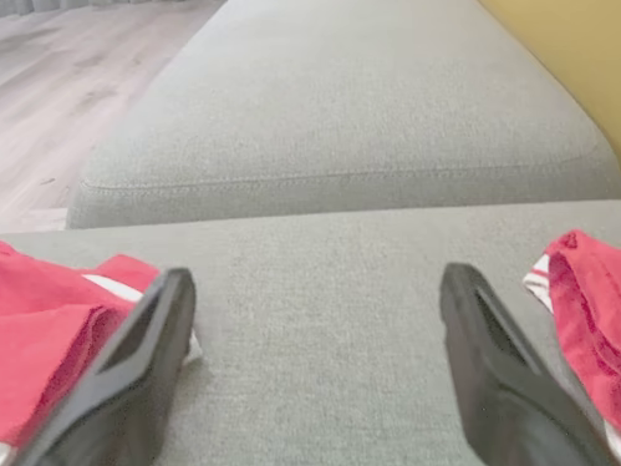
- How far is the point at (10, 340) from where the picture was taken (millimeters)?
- Close to 248mm.
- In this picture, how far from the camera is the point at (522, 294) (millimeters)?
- I'd estimate 311mm.
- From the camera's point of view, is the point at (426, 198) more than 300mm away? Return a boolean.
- true
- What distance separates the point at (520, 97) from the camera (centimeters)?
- About 64.1cm.
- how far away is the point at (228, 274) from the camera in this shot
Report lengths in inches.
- The point at (228, 274) sits about 13.8in away.
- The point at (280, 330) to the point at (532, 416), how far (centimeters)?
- It comes to 22.8cm.
